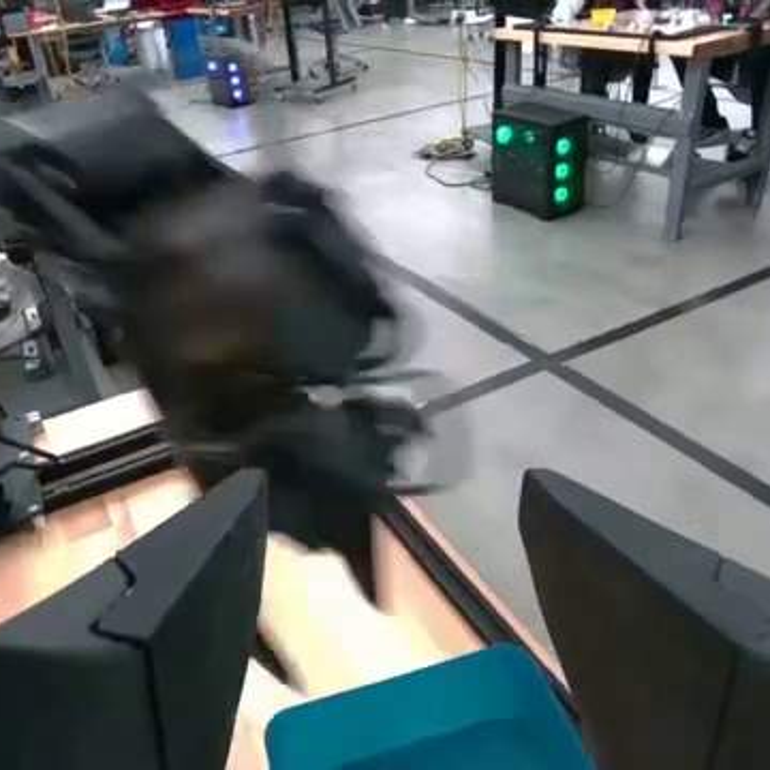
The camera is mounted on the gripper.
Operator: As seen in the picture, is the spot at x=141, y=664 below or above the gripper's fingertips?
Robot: In the picture, the spot at x=141, y=664 is below the gripper's fingertips.
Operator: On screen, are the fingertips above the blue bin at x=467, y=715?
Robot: Yes.
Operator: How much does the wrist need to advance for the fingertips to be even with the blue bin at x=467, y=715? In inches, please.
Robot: Along the tool axis, the blue bin at x=467, y=715 sits beyond the tool tip by 11.1 in.
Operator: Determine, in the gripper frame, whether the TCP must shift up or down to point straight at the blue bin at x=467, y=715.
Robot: In the gripper's own frame, pointing straight at the blue bin at x=467, y=715 requires the gripper to move down.
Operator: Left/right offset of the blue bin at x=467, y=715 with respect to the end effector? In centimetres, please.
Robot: I need to move sideways to line up with the blue bin at x=467, y=715, and the move is 8.0 cm right.
